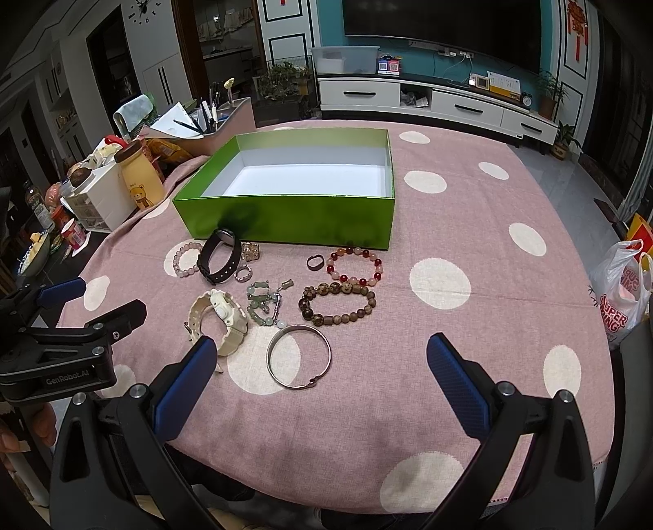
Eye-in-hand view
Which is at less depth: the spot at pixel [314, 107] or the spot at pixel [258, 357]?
The spot at pixel [258, 357]
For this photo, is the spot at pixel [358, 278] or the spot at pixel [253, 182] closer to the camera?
The spot at pixel [358, 278]
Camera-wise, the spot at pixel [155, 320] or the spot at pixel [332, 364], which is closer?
The spot at pixel [332, 364]
